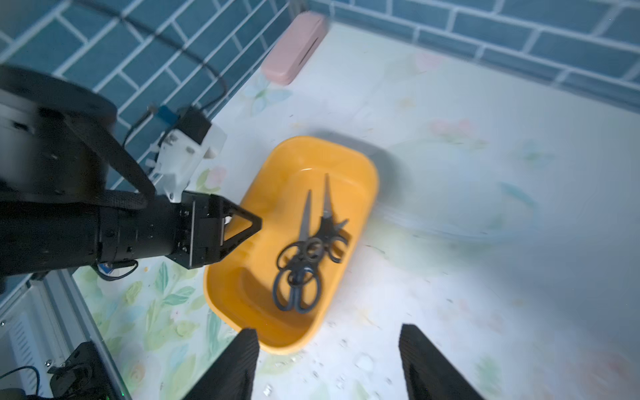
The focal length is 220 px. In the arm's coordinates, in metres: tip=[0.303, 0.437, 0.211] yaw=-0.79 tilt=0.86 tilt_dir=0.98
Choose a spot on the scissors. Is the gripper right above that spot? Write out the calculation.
Scissors: pixel (312, 247)
Spot straight below the gripper: (358, 311)
Gap right in the picture: about -0.061 m
Gap up in the picture: about 0.078 m
Picture right, in the arm's axes = (cos(yaw), sin(yaw)) = (cos(-0.79), sin(-0.79)) = (0.704, -0.710)
Picture up, in the arm's axes = (-sin(yaw), cos(yaw)) = (0.710, 0.704)
Move = gap right * picture right + gap up * picture up = -0.061 * (0.704, -0.710) + 0.078 * (0.710, 0.704) = (0.012, 0.098) m
Goal = tip + move = (0.303, 0.437) + (0.012, 0.098) = (0.315, 0.535) m
Length of the move = sqrt(0.012^2 + 0.098^2) = 0.099 m
Lined up (within 0.02 m)? 0.099 >= 0.02, so no
